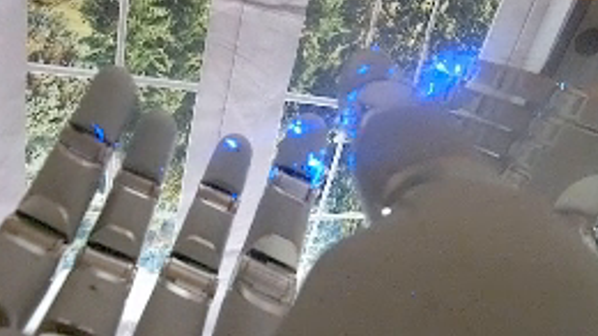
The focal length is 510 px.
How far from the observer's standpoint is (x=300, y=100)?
33.37 inches

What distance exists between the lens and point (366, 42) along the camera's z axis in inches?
34.26

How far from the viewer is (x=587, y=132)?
407mm

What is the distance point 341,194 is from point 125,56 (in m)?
0.46

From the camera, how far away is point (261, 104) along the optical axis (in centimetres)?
81.4

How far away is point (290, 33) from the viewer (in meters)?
0.80

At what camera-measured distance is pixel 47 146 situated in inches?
26.42

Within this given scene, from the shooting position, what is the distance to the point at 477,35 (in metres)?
1.00

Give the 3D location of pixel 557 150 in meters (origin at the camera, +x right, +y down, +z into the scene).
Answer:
(0.186, -0.008, 0.414)

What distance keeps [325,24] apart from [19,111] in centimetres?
45.4

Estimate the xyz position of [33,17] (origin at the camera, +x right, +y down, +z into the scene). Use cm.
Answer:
(-32.3, -16.7, 61.1)

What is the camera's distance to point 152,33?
2.267ft

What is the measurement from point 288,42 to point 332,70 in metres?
0.09

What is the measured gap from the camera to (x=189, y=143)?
0.78 meters

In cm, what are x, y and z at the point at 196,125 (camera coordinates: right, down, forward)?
(-15.6, -5.6, 77.0)
